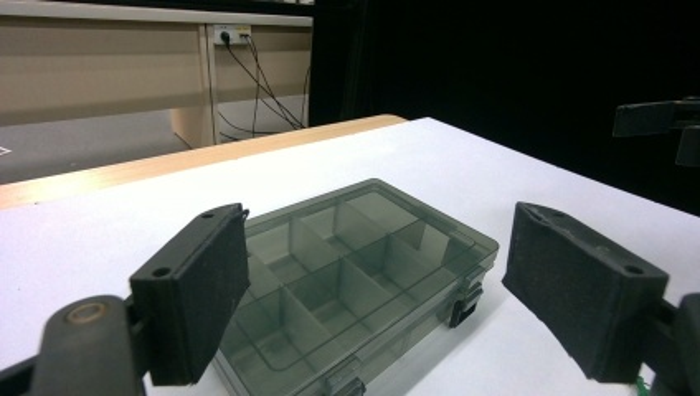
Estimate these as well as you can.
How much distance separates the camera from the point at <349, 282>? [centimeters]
25.4 cm
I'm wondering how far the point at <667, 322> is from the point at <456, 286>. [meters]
0.182 m
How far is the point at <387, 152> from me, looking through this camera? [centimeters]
53.2 cm
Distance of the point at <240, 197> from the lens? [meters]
0.383 m
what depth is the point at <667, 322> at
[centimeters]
6.3 cm
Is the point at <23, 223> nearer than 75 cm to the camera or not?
yes
